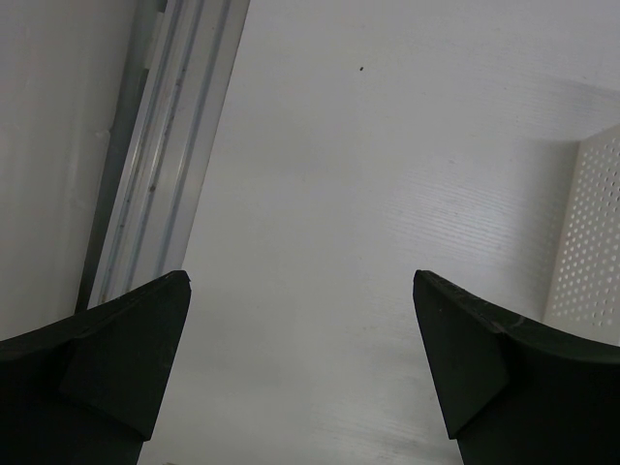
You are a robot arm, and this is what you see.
the spot at (345, 416) depth from viewpoint: 38.1 cm
the spot at (340, 366) depth from viewpoint: 38.4 cm
the spot at (226, 15) distance to camera: 41.6 cm
depth to the spot at (511, 70): 39.5 cm
